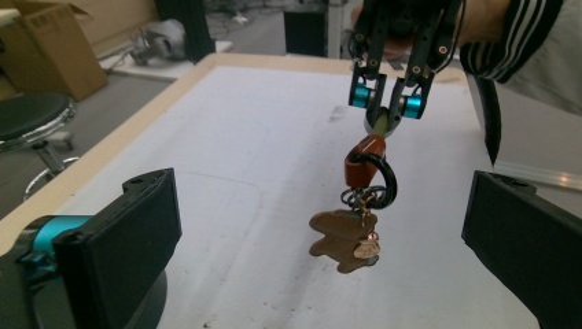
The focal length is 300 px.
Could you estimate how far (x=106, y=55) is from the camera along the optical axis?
2.461 meters

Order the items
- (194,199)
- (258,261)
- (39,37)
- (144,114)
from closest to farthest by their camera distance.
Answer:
(258,261) → (194,199) → (144,114) → (39,37)

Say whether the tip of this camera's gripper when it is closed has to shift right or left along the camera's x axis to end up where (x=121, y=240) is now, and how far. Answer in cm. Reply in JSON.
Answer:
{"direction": "left", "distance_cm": 4.5}

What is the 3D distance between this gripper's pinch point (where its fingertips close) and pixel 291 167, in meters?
0.280

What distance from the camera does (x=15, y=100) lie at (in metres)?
1.024

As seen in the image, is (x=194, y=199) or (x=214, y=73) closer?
(x=194, y=199)

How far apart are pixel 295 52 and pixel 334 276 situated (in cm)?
214.2

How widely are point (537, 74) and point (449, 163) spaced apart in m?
0.137

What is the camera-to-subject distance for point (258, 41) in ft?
8.740

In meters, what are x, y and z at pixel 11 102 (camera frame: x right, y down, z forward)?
(-0.964, -0.216, 1.021)

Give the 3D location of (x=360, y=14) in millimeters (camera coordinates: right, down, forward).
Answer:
(49, -107, 211)

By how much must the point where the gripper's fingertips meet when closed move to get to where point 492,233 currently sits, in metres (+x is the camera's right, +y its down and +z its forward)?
(0.047, 0.012, -0.030)

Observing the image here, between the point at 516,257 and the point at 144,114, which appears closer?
the point at 516,257

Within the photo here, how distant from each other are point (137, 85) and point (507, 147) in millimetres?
2210

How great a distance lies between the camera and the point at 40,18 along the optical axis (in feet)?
5.356

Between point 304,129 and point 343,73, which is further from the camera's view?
point 343,73

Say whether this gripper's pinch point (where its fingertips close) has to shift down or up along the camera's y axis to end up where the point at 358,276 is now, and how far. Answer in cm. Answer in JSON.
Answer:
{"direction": "down", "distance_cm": 9.7}

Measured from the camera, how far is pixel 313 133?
0.448 metres

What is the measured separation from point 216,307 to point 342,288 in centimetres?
11.4

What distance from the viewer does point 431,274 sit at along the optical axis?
27.4 cm

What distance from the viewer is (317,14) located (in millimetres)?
1981

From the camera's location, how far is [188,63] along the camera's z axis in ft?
7.400

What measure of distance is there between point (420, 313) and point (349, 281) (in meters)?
0.063

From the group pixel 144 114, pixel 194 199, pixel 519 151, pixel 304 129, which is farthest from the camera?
pixel 519 151

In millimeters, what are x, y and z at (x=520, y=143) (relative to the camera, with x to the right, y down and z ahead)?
(936, -87, 1205)

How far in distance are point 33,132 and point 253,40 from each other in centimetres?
212.5

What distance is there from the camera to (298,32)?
210.4 centimetres
